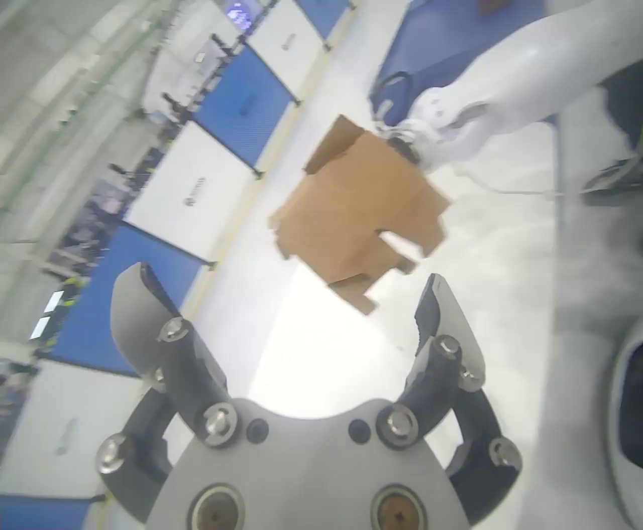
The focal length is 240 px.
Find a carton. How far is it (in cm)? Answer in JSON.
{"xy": [351, 216], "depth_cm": 21.9}
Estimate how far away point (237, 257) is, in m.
2.809
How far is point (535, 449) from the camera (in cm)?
27.2
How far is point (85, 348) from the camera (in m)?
2.346
